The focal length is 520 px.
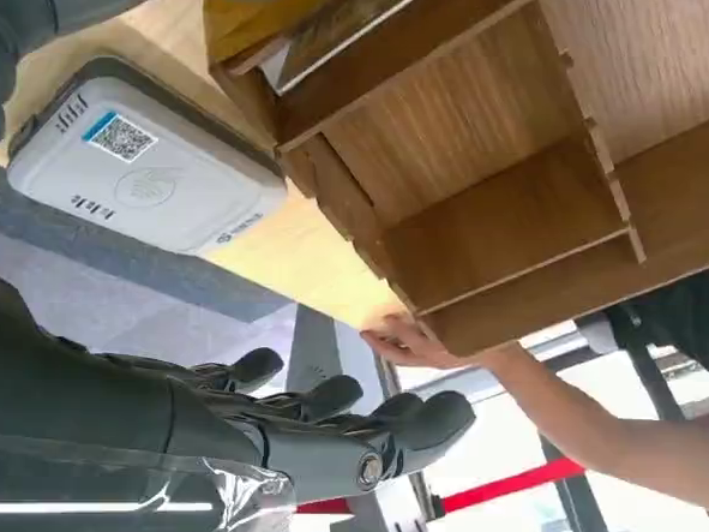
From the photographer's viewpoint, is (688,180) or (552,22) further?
(688,180)

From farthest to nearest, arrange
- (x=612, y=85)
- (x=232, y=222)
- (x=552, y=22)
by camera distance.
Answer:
(x=232, y=222) > (x=612, y=85) > (x=552, y=22)

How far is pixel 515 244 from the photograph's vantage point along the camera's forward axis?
0.227 m

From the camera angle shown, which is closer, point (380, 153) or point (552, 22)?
point (552, 22)

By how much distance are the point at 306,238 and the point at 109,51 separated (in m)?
0.189

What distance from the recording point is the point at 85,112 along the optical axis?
218 mm

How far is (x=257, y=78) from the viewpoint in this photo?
0.190 meters

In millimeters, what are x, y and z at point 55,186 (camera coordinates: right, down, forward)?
(-146, -39, 248)

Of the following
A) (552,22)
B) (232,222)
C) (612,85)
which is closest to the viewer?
(552,22)

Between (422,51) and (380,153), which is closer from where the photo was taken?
(422,51)

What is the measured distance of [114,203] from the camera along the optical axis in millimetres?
268

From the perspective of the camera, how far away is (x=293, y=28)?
163 millimetres

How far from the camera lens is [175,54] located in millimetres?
235

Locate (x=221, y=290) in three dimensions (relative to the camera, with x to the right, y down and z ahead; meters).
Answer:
(-0.530, 0.096, 2.049)

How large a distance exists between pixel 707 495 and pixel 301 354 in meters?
1.073

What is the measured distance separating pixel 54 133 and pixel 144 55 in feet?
0.174

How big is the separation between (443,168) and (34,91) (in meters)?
0.191

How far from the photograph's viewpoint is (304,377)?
1495 millimetres

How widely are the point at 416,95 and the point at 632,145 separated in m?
0.102

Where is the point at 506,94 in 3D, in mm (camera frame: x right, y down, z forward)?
(64, -72, 220)

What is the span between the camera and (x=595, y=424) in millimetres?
654

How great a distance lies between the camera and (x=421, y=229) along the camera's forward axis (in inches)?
10.07
